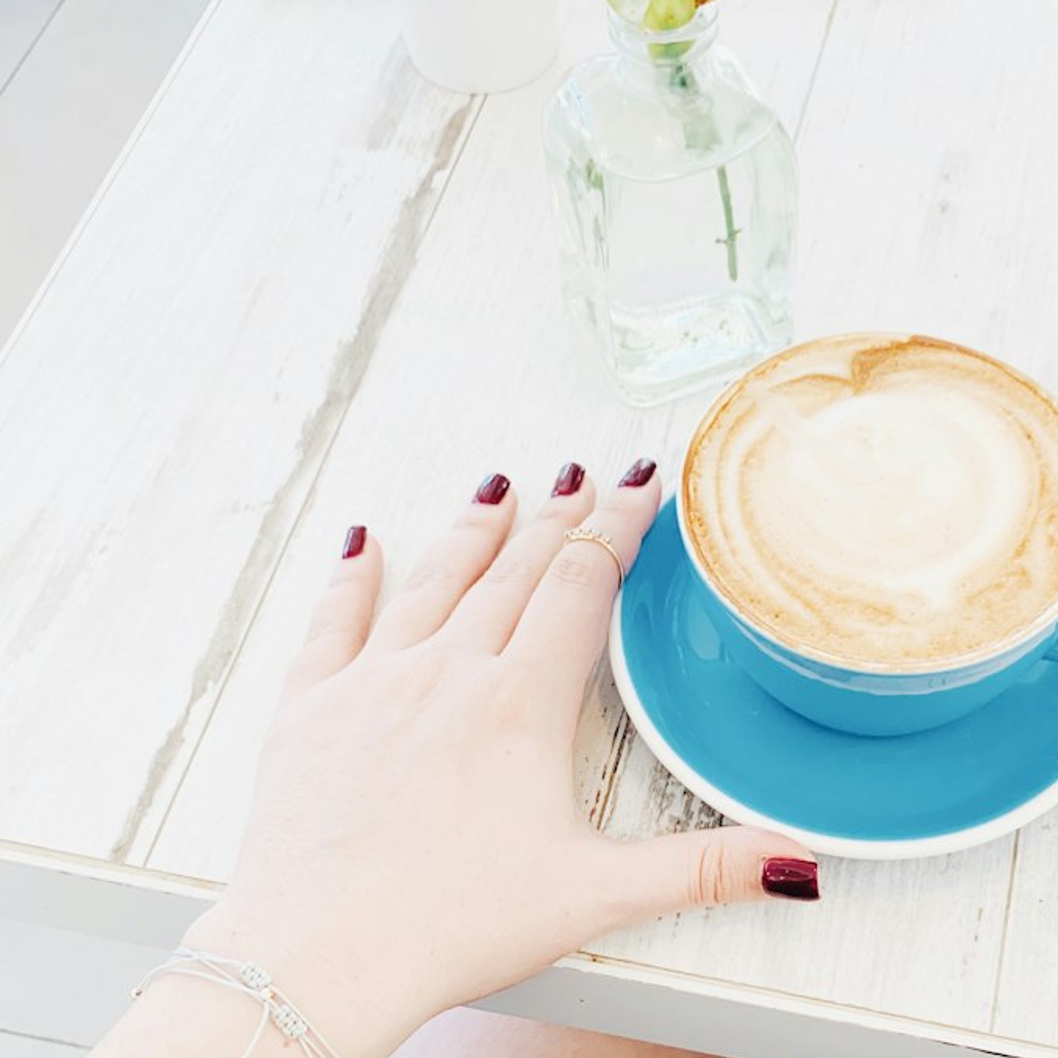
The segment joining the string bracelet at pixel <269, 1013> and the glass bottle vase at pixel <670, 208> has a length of 24.0cm.
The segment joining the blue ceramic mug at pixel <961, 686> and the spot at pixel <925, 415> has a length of 7.3cm.
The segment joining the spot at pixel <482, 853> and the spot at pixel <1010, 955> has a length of 13.2cm.
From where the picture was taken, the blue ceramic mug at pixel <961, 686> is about 52.8cm away.
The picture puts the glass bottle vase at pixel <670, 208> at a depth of 60.5cm.
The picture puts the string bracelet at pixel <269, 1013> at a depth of 53.2cm.
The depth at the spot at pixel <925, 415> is 55.5cm.
